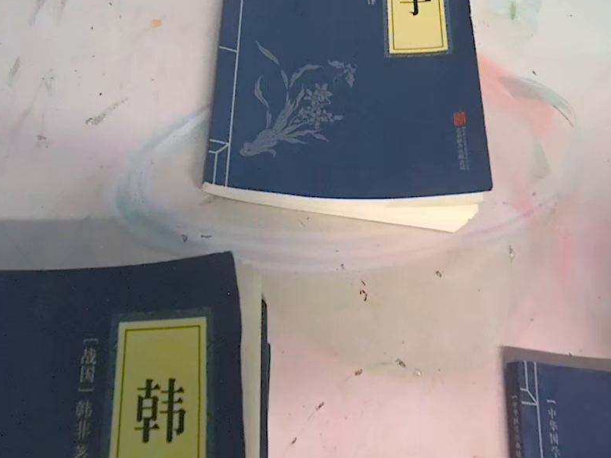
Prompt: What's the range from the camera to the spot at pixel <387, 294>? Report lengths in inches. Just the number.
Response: 10

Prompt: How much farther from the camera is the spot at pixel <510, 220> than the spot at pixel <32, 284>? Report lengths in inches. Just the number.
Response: 5

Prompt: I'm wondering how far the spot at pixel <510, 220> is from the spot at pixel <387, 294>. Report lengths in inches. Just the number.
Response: 3

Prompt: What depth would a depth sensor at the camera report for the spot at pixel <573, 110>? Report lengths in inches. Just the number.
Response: 13

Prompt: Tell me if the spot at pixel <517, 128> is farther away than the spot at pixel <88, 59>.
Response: Yes.

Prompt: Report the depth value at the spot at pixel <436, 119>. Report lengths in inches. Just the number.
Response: 10

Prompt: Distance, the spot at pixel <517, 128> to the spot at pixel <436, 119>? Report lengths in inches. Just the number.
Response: 3

